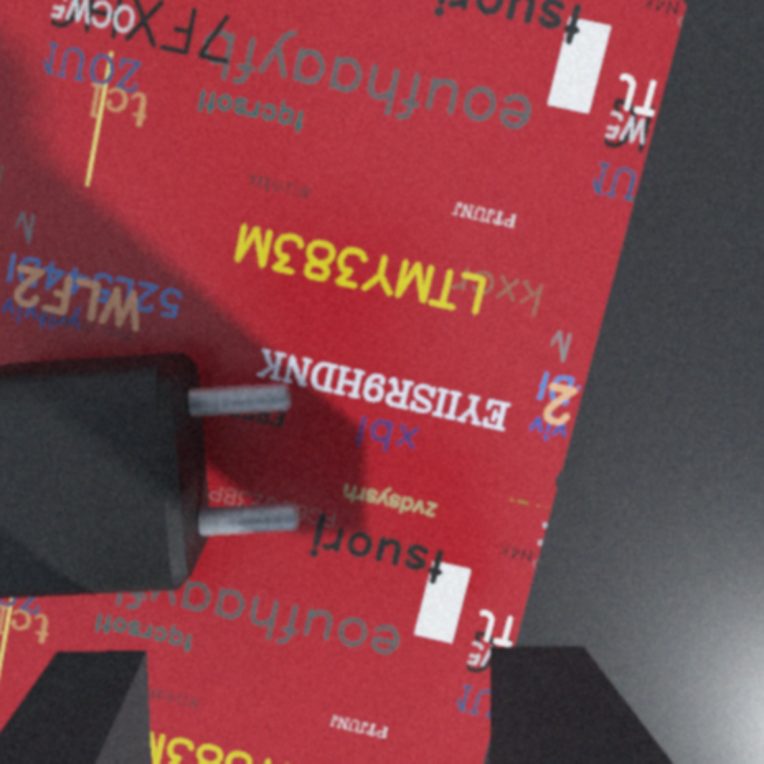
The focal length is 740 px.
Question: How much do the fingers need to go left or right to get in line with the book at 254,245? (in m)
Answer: left: 0.011

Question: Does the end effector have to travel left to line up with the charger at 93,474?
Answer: Yes.

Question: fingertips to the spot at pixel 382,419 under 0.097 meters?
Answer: Yes.

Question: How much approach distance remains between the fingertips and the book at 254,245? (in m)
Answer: 0.026

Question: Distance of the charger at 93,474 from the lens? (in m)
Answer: 0.103

